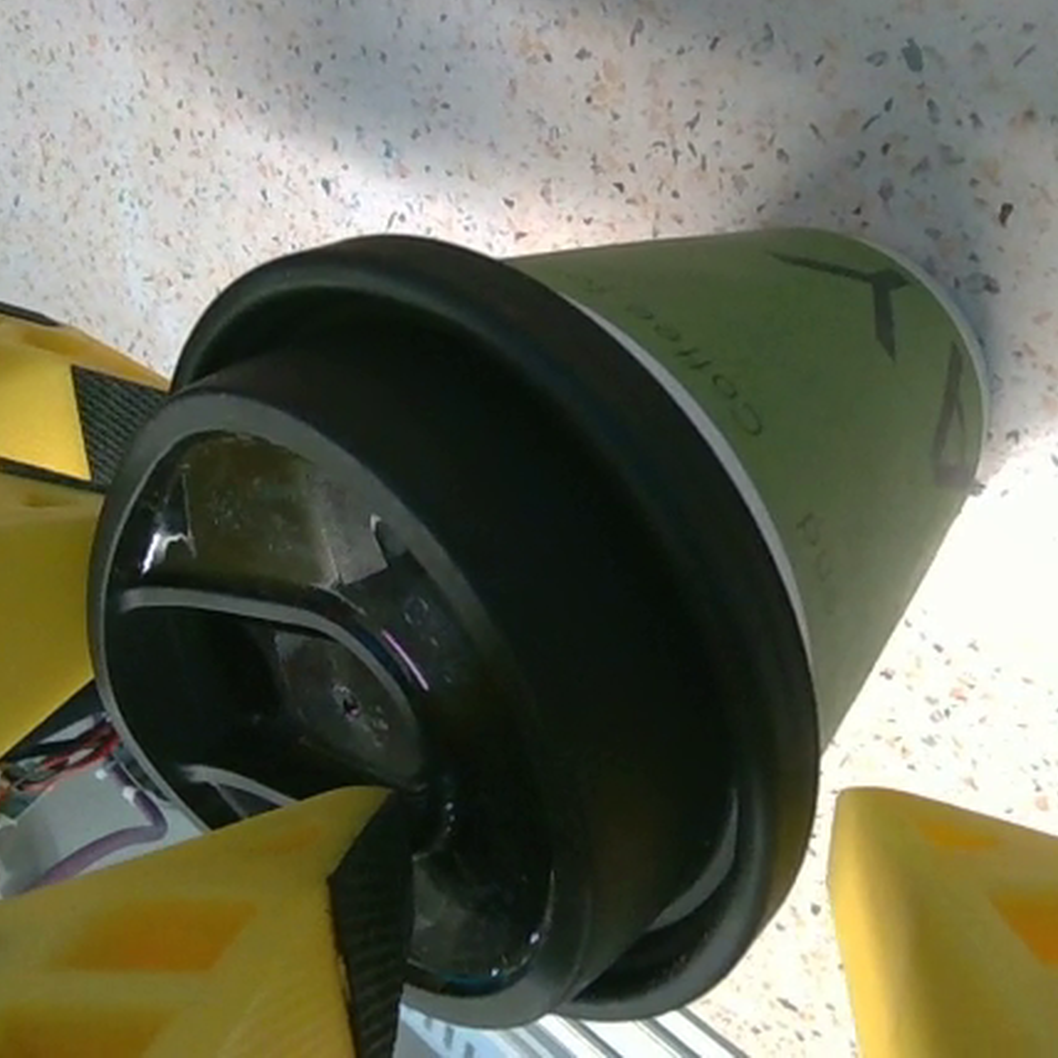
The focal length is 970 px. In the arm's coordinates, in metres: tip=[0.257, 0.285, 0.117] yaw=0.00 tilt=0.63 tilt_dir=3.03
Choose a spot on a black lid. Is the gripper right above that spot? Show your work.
Black lid: at (426, 550)
Where the gripper would land: (616, 834)
Gap right in the picture ≈ -0.008 m
Gap up in the picture ≈ 0.034 m
Picture right, in the arm's axes = (cos(yaw), sin(yaw)) = (cos(0.00), sin(0.00)) = (1.000, 0.000)
Picture up, in the arm's axes = (-sin(yaw), cos(yaw)) = (0.000, 1.000)
Move = gap right × picture right + gap up × picture up = -0.008 × (1.000, 0.000) + 0.034 × (0.000, 1.000) = (-0.008, 0.034) m
Goal = tip + move = (0.257, 0.285) + (-0.008, 0.034) = (0.249, 0.319) m
Distance to move = √((-0.008)² + 0.034²) = 0.035 m
Lined up (within 0.02 m)? 0.035 ≥ 0.02, so no
